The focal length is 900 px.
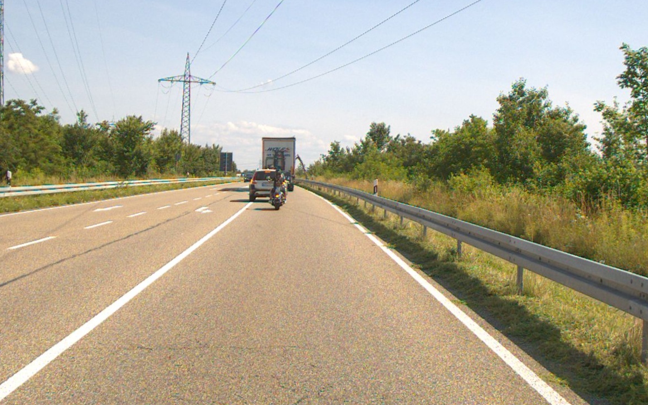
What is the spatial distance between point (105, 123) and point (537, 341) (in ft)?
236

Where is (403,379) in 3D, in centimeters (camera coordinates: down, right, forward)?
(122, 57, 655)

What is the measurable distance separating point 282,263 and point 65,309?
17.3ft

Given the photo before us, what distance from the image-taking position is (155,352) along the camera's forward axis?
24.5 ft

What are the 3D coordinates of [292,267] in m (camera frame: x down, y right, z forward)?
(0.95, -0.49, 13.97)

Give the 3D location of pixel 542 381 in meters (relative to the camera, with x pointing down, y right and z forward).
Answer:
(1.23, 1.58, 6.57)

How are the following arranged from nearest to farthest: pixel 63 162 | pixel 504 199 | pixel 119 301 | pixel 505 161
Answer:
pixel 119 301 < pixel 504 199 < pixel 505 161 < pixel 63 162

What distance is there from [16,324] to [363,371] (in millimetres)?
3674

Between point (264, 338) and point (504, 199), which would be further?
point (504, 199)

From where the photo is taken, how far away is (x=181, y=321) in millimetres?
8967

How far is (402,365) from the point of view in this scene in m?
7.04

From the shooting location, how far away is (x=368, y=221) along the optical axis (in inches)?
1032

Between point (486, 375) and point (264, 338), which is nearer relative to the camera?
point (486, 375)

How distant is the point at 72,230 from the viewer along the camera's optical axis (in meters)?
21.3

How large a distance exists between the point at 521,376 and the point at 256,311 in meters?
3.60

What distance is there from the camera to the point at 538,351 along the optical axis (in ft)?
25.0

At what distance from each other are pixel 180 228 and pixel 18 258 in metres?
7.93

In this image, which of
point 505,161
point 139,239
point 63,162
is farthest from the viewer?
point 63,162

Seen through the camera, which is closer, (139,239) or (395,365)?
(395,365)

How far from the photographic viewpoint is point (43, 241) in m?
18.0

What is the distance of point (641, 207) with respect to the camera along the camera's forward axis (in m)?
18.8

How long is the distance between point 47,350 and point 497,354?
12.2ft

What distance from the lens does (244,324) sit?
8.76 meters
